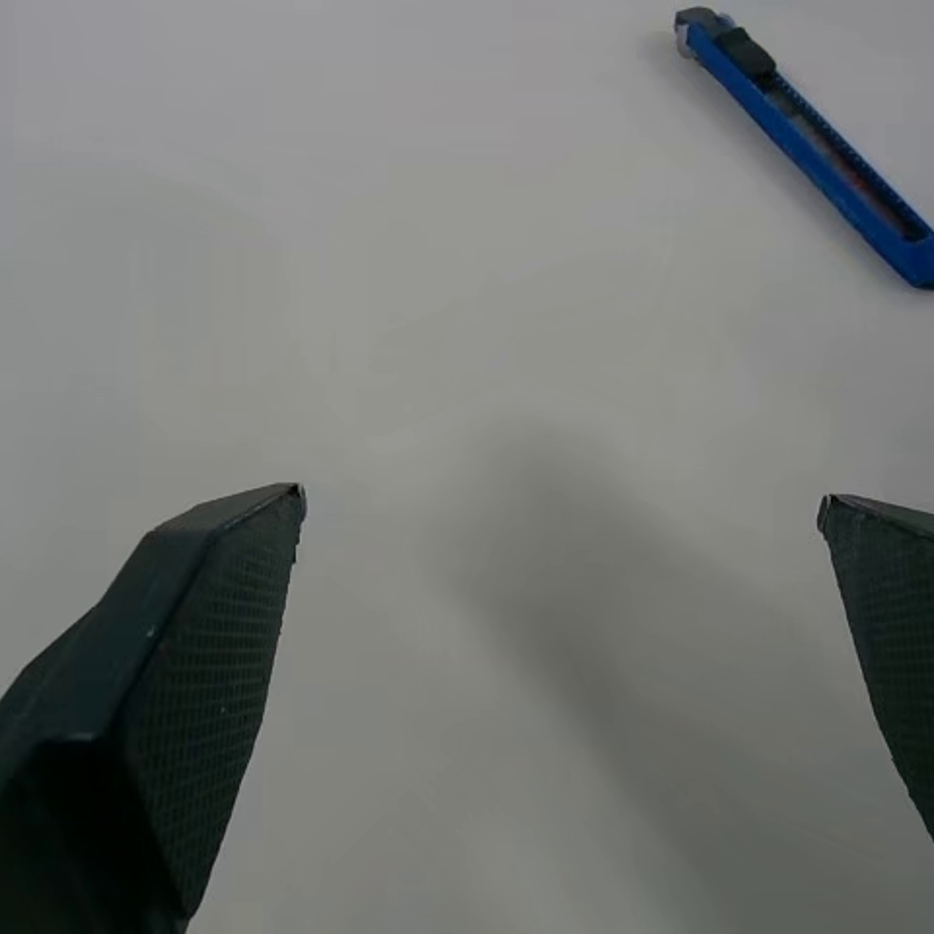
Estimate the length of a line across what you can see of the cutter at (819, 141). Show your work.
Actual span ~ 1.2 cm
Opposite edges: (795, 165), (833, 128)
Span in the image = sqrt((833 - 795)**2 + (165 - 128)**2) = 53 px
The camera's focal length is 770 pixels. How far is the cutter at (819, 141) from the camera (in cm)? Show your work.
Depth = focal length * actual span / span in the image = 770 * 1.2 / 53 = 17.4 cm
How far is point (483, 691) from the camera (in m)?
0.12
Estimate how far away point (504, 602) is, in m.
0.13
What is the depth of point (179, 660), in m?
0.07
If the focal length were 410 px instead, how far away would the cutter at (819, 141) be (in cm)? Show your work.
Depth = focal length * actual span / span in the image = 410 * 1.2 / 53 = 9.3 cm
